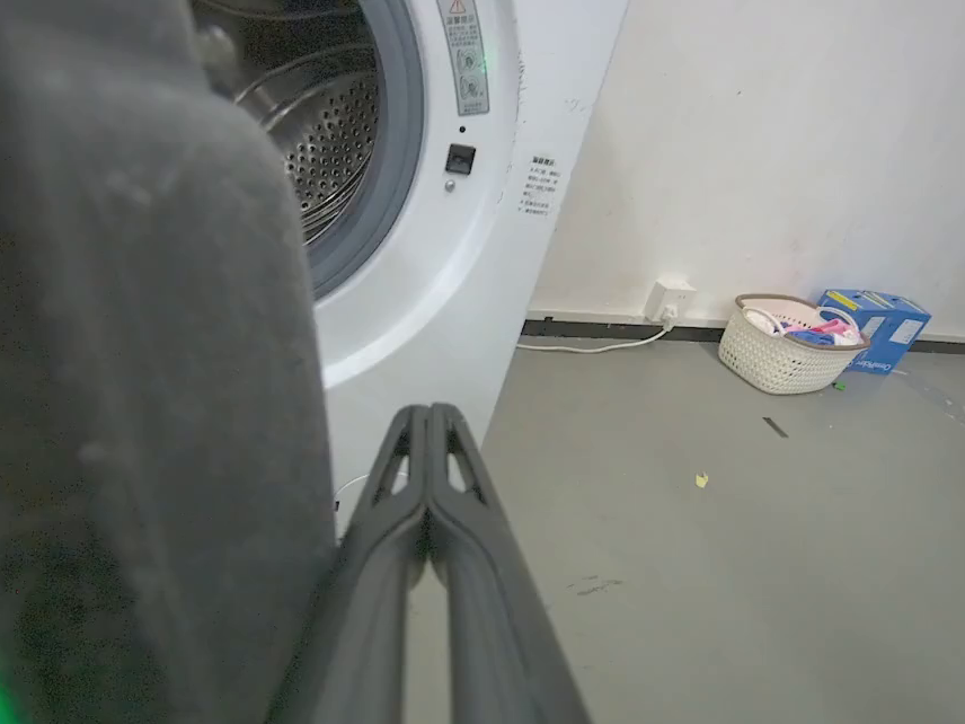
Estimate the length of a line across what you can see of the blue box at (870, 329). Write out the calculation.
Actual size ≈ 20.8 cm
Endpoints: (864, 372), (877, 293)
Size in the image = √((877 − 864)² + (372 − 293)²) = 80 px
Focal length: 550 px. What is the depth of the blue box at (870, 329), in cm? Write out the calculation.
Depth = focal length × actual size / size in the image = 550 × 20.8 / 80 = 143.0 cm
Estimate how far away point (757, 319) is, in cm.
124.4
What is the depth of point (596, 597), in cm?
72.1
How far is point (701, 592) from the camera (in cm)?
75.8
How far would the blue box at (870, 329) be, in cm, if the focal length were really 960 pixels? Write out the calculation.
Depth = focal length × actual size / size in the image = 960 × 20.8 / 80 = 249.6 cm
